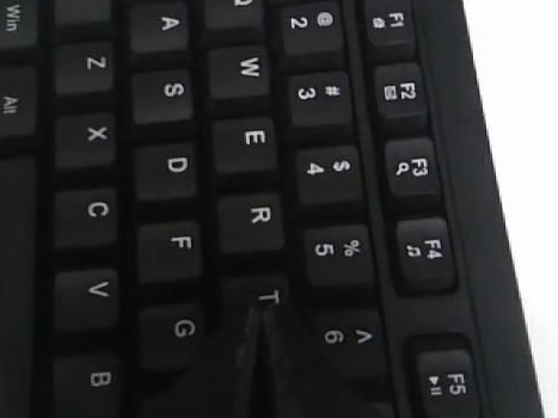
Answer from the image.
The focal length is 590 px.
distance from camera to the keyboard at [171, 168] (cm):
13.8
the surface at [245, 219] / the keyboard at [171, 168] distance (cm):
2.2
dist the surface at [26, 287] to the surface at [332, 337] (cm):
6.9
